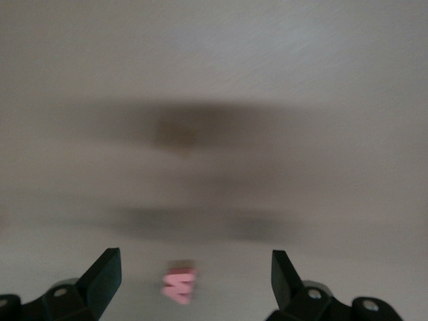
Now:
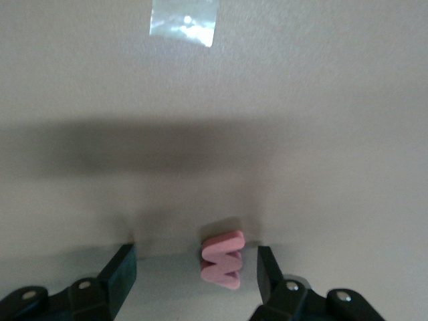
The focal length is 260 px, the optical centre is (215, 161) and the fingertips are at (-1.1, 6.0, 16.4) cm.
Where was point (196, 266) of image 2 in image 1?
[160, 284]
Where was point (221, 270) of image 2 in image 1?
[175, 291]
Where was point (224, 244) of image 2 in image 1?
[180, 275]
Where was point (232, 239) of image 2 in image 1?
[186, 274]
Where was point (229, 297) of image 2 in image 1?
[179, 308]
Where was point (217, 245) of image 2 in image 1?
[175, 275]
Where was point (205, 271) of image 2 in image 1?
[165, 289]
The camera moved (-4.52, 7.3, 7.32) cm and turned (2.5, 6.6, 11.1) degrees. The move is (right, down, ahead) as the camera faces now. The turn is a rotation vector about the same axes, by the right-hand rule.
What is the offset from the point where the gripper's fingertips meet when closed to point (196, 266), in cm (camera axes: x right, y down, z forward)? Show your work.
Match in image 1: (160, 284)
Lens distortion: small
With the camera's turn undone = (160, 284) rotated by (-2.5, -6.6, -11.1) degrees = (154, 313)
Disparity in y = 313 − 266 = 47 px
Pixels from centre = 313 − 161 = 152 px
Depth = (focal length × move down − pixels from centre × move ahead) / disparity = (260 × 7.3 − 152 × 7.32) / 47 = (1898 − 1112.64) / 47 = 785.36 / 47 = 16.7 cm
Right of the camera = (x − centre x) × depth / focal length = (196 − 215) × 16.7 / 260 = -1.2 cm
Down from the camera = (y − centre y) × depth / focal length = (266 − 161) × 16.7 / 260 = 6.7 cm
From the fingertips = (right, down, depth) − fingertips = (-1.2, 6.7, 16.7) − (-1.1, 6.0, 16.4) = (-0.1, 0.7, 0.3) cm
Between the fingers? yes
